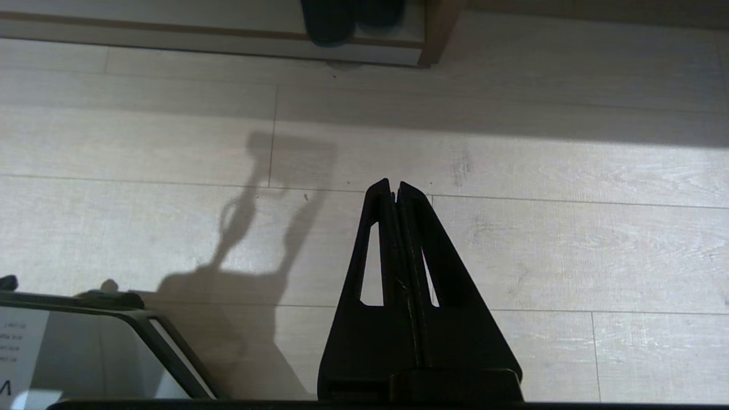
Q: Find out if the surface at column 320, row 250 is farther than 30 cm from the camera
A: Yes
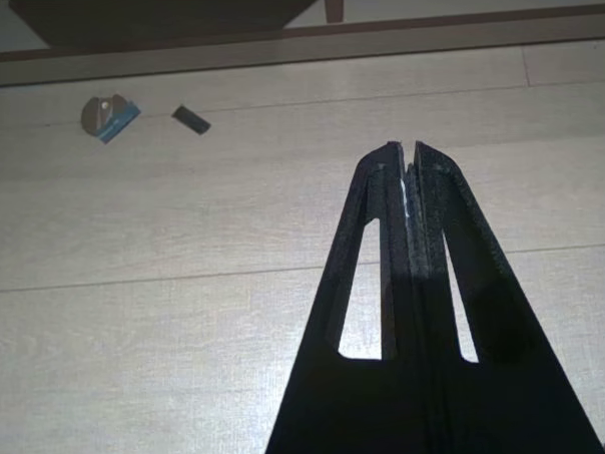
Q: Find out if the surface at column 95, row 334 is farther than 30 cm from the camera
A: Yes
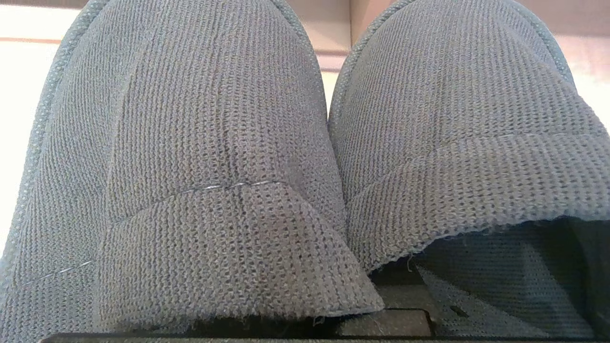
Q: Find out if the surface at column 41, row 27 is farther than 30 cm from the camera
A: Yes
